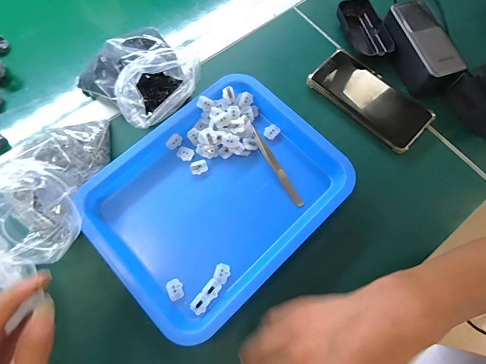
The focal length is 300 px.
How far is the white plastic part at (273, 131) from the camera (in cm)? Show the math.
Opposite edges: (277, 126), (265, 137)
True size across the view ≈ 2.2 cm
Apparent size = sqrt((277 - 265)^2 + (137 - 126)^2) = 16 px
Distance = focal length * true size / apparent size = 300 * 2.2 / 16 = 41.2 cm
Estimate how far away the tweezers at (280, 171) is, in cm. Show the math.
Opposite edges: (250, 126), (302, 206)
True size across the view ≈ 12.1 cm
Apparent size = sqrt((302 - 250)^2 + (206 - 126)^2) = 95 px
Distance = focal length * true size / apparent size = 300 * 12.1 / 95 = 38.2 cm
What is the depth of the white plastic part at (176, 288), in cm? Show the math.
Opposite edges: (171, 279), (179, 299)
True size across the view ≈ 2.4 cm
Apparent size = sqrt((179 - 171)^2 + (299 - 279)^2) = 22 px
Distance = focal length * true size / apparent size = 300 * 2.4 / 22 = 32.7 cm
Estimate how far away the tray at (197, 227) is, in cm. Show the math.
Opposite edges: (123, 284), (295, 112)
True size across the view ≈ 30.1 cm
Apparent size = sqrt((295 - 123)^2 + (284 - 112)^2) = 243 px
Distance = focal length * true size / apparent size = 300 * 30.1 / 243 = 37.2 cm
